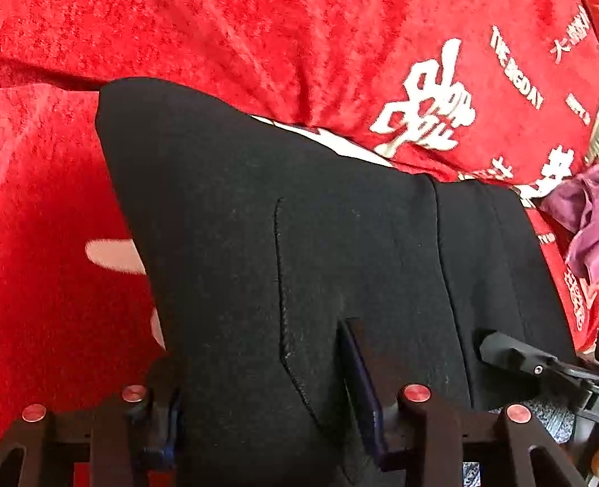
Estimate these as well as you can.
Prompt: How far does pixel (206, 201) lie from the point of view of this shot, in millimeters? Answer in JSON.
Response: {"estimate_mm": 107}

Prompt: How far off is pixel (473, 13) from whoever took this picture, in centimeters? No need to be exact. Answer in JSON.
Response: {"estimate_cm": 37}

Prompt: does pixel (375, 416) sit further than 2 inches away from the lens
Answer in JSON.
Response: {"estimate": true}

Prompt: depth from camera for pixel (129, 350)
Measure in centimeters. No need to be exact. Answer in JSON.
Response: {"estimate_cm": 19}

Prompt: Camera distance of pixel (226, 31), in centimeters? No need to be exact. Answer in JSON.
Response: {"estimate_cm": 26}

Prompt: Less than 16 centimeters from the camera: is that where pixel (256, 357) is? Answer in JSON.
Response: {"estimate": true}

